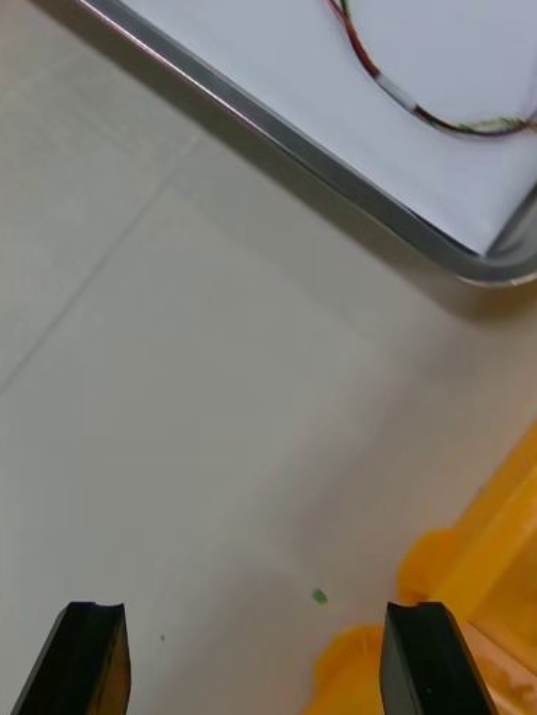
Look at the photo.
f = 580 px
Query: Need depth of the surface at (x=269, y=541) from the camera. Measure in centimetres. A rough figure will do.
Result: Somewhere near 29 centimetres.
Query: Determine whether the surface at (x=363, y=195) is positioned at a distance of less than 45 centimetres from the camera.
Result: Yes.
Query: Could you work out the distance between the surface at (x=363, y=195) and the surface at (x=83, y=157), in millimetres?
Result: Around 144 millimetres.
